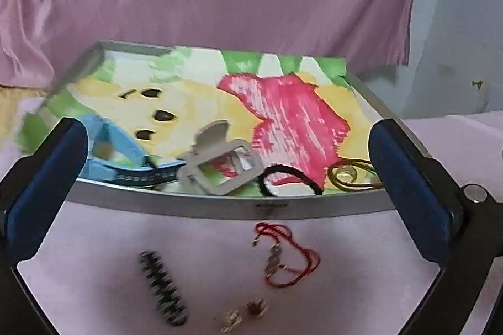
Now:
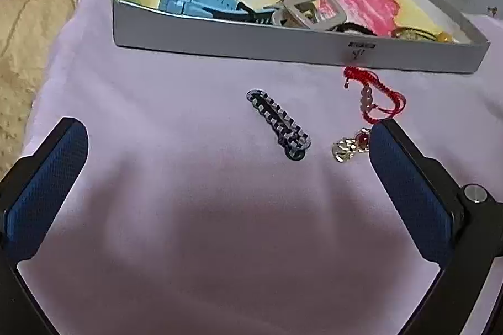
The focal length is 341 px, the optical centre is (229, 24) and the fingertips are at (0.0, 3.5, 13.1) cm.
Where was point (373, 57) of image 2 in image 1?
[287, 212]
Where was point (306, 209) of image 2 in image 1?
out of view
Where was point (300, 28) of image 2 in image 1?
[198, 193]
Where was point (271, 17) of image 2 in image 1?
[178, 172]
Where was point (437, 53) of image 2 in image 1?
[360, 203]
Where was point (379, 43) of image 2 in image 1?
[290, 202]
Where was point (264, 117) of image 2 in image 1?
[151, 281]
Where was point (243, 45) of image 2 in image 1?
[141, 207]
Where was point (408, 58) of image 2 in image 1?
[328, 210]
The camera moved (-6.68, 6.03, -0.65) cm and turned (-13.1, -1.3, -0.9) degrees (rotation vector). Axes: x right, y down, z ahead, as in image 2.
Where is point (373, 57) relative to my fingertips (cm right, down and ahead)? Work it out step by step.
Same point in image 1: (287, 212)
Lens distortion: noticeable, but triangulation still works here
With the camera's turn undone = (287, 212) rotated by (13.1, 1.3, 0.9) degrees = (287, 122)
Disparity in x = 287 - 373 = -86 px
Pixels from centre = 287 - 229 = 58 px
Depth = (focal length * move right - pixels from centre * move ahead) / disparity = (341 * (-6.68) - 58 * (-0.65)) / (-86) = (-2277.88 - (-37.7)) / (-86) = -2240.18 / (-86) = 26.0 cm
Right of the camera: about 11.8 cm
Down from the camera: about 2.6 cm
Offset = (right, down, depth) - fingertips = (11.8, 2.6, 26.0) - (0.0, 3.5, 13.1) = (11.8, -0.9, 12.9) cm
If I closed now, would that point be between the fingertips? no
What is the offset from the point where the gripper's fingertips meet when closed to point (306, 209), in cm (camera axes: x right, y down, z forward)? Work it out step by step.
Same point in image 1: out of view, so can't triangulate
Depth: about 14.8 cm
Right of the camera: about 3.8 cm
Down from the camera: about 9.2 cm
Offset = (right, down, depth) - fingertips = (3.8, 9.2, 14.8) - (0.0, 3.5, 13.1) = (3.8, 5.7, 1.7) cm
If I closed now, would that point be between the fingertips? no
